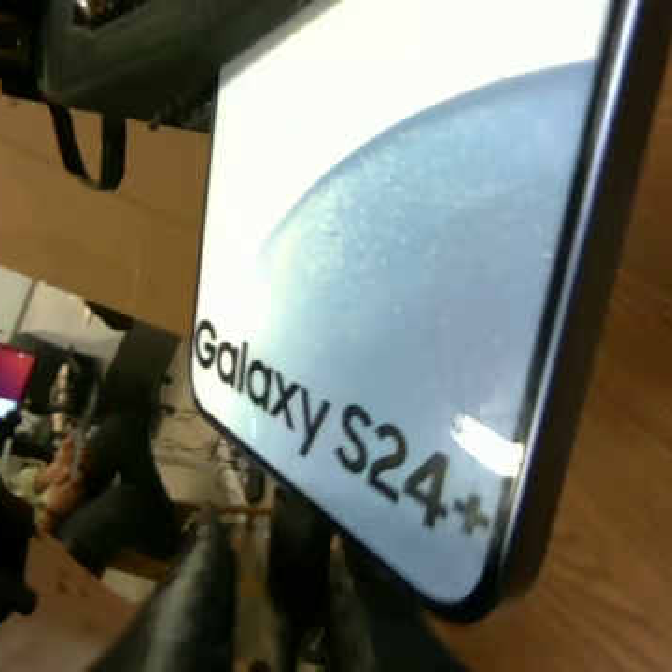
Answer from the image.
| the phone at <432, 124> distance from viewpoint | 65 mm. |
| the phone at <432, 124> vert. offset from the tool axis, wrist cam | Up 65 mm. |
